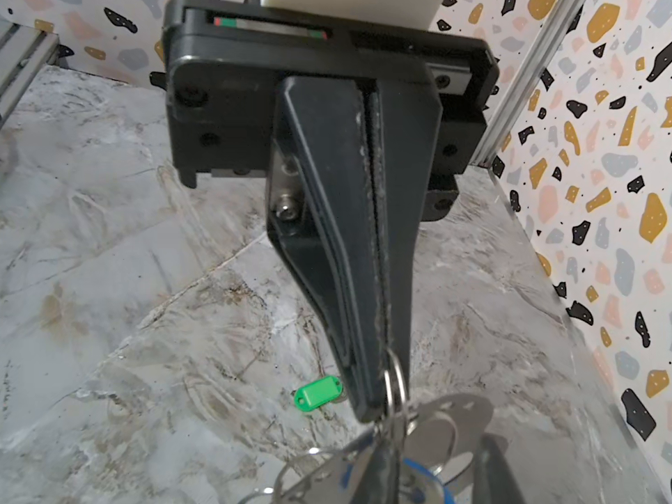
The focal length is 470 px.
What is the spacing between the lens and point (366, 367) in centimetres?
11.3

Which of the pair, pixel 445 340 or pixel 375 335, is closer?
pixel 375 335

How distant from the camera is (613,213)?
62.6 cm

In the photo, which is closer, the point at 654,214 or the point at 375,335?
the point at 375,335

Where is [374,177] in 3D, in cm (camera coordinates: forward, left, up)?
(12.2, -1.1, 1.9)

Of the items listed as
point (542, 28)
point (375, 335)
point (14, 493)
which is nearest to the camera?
point (375, 335)

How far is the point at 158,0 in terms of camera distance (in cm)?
70.0

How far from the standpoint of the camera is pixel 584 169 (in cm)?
68.1

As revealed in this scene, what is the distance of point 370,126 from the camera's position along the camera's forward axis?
0.415ft

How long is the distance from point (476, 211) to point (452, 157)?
0.639 metres

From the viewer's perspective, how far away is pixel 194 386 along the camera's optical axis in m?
0.455

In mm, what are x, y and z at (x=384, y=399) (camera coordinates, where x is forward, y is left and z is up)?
(112, -12, -31)

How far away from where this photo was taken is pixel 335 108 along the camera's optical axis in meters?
0.122

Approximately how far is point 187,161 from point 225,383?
33.5 centimetres

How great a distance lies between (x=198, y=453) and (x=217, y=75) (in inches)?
14.13

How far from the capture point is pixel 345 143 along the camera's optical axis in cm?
12.1

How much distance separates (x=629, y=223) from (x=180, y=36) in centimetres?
65.6
